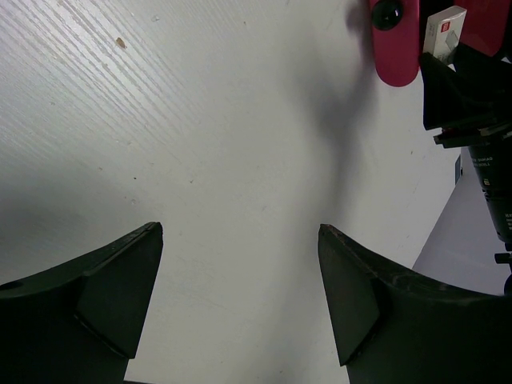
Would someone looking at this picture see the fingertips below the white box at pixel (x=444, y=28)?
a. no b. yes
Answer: b.
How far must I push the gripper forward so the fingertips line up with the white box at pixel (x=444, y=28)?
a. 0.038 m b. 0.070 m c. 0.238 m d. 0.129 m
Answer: c.
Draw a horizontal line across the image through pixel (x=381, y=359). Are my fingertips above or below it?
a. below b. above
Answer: b.
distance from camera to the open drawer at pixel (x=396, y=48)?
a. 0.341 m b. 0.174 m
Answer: a.
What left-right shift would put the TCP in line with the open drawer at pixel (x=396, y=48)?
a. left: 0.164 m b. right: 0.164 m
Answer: b.
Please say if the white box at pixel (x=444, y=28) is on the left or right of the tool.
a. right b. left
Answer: a.
